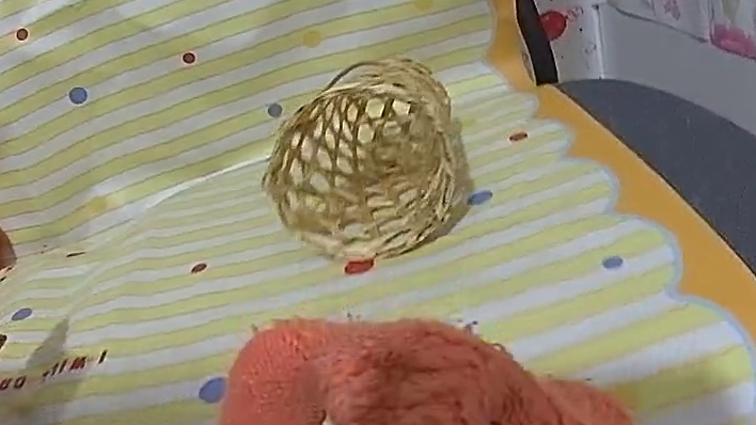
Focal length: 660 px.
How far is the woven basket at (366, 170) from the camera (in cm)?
32.1
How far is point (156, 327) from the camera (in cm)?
31.9
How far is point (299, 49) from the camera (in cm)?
48.0
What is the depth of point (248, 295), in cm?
32.9
